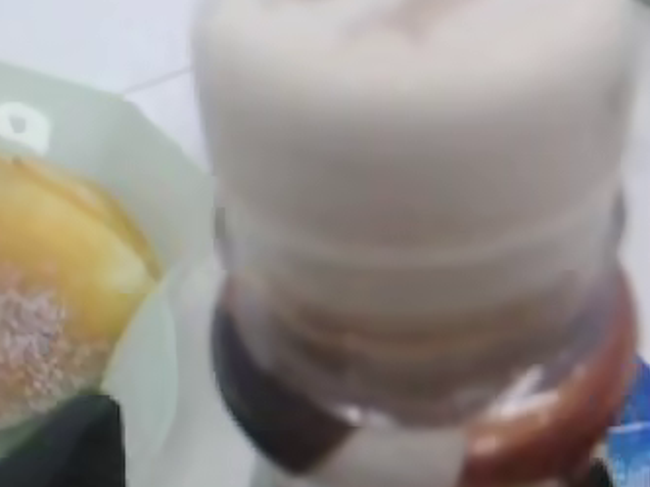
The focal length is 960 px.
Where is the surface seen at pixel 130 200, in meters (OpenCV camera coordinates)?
(-0.053, -0.012, 0.263)

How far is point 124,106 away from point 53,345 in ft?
0.30

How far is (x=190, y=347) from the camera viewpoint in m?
0.28

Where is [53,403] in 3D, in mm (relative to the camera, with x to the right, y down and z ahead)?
(-63, 37, 229)

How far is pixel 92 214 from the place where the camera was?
0.22 meters

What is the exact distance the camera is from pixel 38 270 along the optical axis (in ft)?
0.70

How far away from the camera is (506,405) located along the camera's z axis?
0.240 ft

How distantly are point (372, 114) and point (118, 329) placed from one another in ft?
0.55

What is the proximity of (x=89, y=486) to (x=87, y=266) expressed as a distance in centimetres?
11.2

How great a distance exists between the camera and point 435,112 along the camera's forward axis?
0.200 ft

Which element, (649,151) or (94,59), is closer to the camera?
(649,151)

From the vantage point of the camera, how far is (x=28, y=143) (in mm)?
294

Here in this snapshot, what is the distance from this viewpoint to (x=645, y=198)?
310 millimetres

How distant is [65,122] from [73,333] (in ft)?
0.32

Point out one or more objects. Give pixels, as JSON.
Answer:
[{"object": "bottle", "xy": [419, 259]}]

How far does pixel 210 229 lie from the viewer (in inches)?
9.51
